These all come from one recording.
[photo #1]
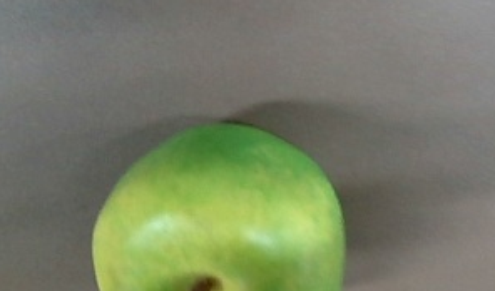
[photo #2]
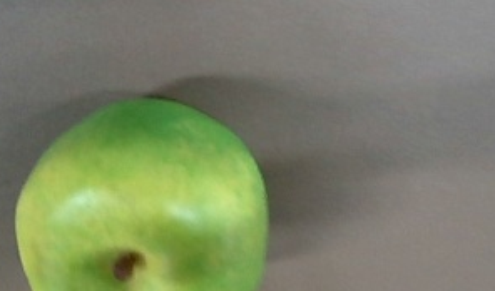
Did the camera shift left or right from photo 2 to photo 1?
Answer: left
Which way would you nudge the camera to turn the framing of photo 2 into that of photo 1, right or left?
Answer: left
